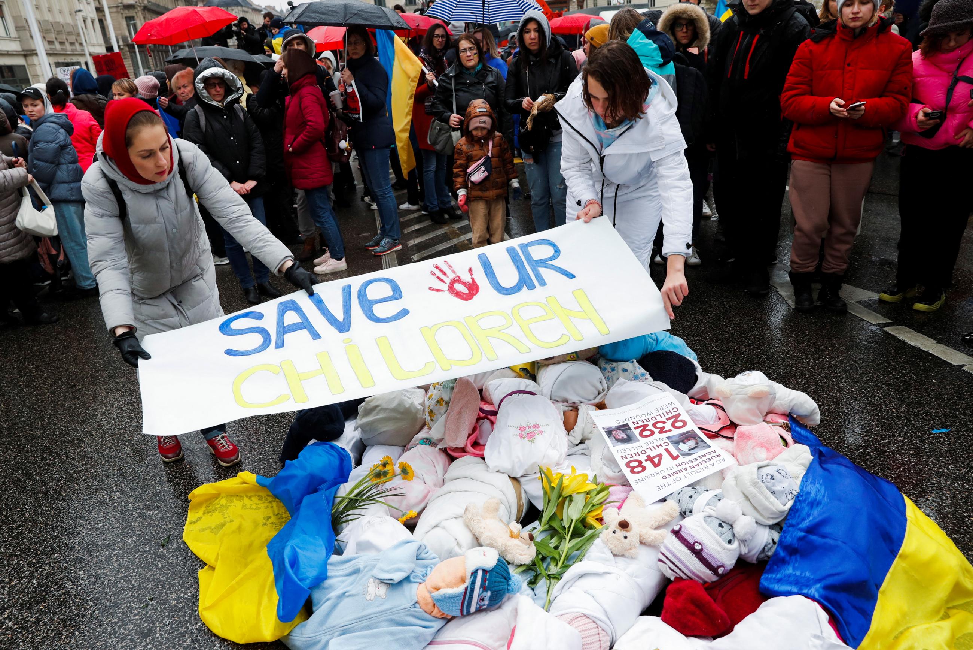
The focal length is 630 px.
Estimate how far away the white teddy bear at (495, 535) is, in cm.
227.9
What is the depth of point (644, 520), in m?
2.230
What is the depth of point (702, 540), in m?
2.066
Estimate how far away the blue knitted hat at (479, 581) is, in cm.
199.9
